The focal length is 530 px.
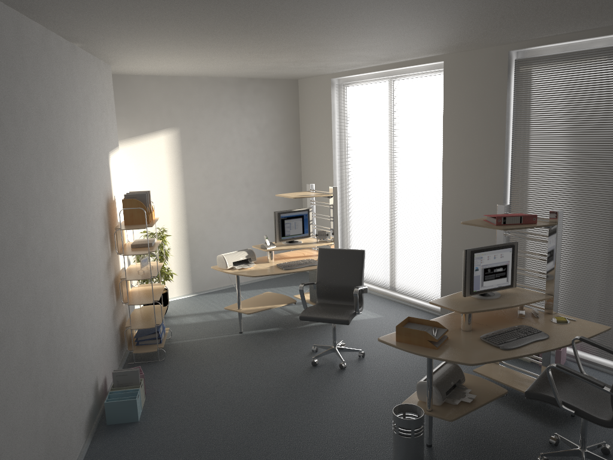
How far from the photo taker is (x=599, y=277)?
15.8 feet

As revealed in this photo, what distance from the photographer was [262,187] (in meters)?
7.93

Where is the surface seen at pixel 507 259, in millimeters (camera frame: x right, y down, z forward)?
(1592, 229, 4194)

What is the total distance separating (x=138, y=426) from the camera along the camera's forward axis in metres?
4.17

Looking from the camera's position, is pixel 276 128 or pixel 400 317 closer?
pixel 400 317

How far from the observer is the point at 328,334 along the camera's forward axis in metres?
5.90

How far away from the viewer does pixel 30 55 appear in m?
3.30

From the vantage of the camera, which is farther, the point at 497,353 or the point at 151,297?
the point at 151,297

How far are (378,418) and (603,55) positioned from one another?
358cm

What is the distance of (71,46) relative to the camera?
13.9ft

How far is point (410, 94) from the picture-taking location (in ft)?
21.4

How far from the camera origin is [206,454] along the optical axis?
149 inches

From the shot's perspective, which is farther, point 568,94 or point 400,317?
point 400,317

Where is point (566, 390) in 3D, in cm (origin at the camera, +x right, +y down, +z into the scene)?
(167, 103, 341)

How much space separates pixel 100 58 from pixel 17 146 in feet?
8.10

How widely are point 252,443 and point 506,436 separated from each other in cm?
185

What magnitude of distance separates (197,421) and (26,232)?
80.5 inches

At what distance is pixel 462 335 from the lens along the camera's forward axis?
3.88 meters

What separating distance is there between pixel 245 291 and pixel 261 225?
105cm

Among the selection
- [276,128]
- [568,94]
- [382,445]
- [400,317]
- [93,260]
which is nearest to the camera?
[382,445]

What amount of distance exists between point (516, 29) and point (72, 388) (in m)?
4.37

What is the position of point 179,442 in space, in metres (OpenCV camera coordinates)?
(-0.94, 1.58, 3.93)

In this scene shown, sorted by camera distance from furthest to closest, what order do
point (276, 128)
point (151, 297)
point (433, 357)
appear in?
point (276, 128) → point (151, 297) → point (433, 357)
